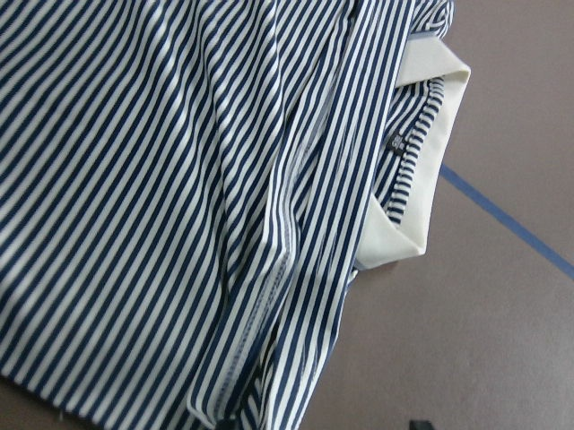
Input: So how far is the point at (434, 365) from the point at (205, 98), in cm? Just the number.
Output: 22.5
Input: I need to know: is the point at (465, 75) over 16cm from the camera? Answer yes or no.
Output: Yes.
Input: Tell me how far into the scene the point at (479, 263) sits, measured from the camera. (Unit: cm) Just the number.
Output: 30.7
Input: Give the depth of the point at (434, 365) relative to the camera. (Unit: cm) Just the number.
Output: 27.1
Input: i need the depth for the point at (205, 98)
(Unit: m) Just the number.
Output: 0.257
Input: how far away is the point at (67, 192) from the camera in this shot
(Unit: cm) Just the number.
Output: 21.6
